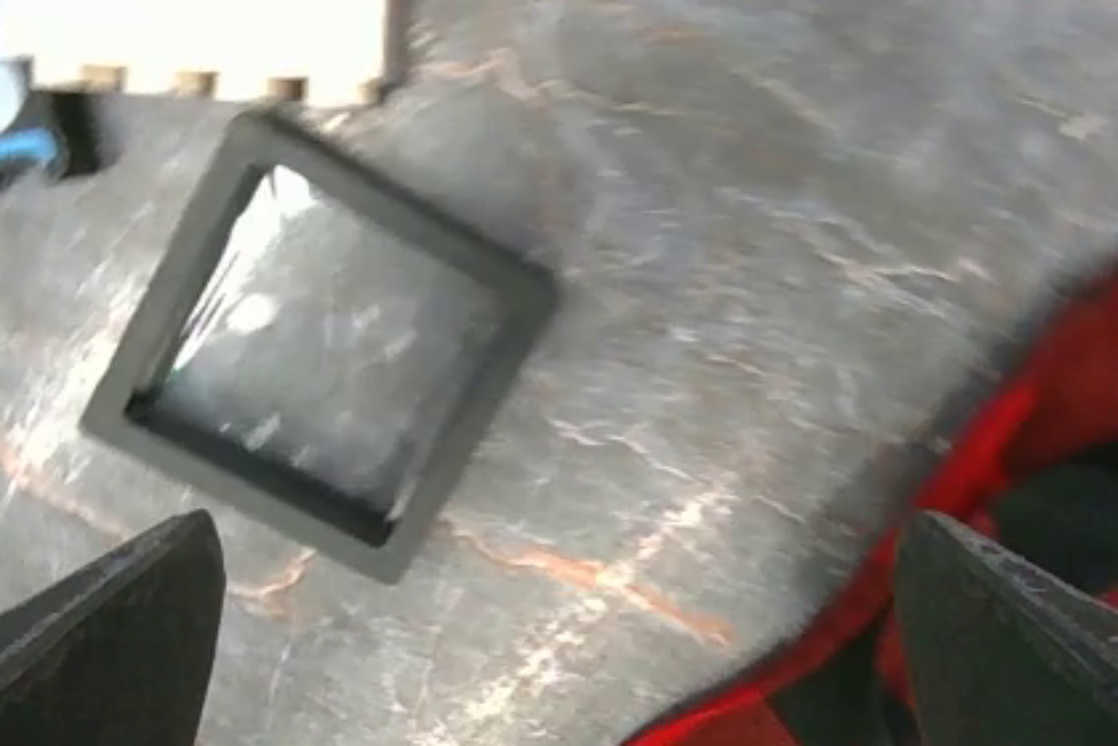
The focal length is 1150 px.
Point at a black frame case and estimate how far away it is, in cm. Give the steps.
Location: (299, 504)
Opposite edges: (162, 262), (486, 431)
Apparent size = √((486 - 162)² + (431 - 262)²) = 365 px
True size ≈ 6.9 cm
Depth = focal length · true size / apparent size = 1150 · 6.9 / 365 = 21.7 cm
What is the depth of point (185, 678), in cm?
13.3
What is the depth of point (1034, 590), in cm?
11.4
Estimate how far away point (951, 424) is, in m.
0.25
